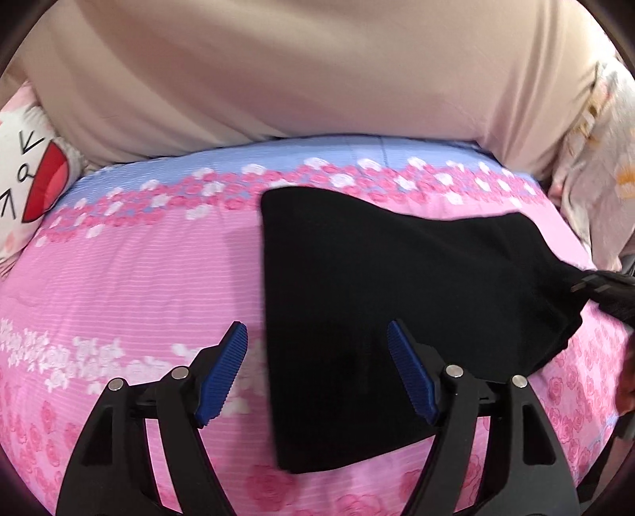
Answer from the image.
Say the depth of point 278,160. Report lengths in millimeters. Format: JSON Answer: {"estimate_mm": 381}
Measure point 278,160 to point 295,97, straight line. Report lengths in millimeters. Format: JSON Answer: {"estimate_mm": 111}
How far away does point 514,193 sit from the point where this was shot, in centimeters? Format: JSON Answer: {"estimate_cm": 38.0}
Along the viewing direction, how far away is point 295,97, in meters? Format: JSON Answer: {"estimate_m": 0.324}
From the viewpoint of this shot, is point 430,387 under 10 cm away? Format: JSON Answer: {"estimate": true}
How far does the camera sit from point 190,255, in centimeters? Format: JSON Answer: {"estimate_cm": 24.0}
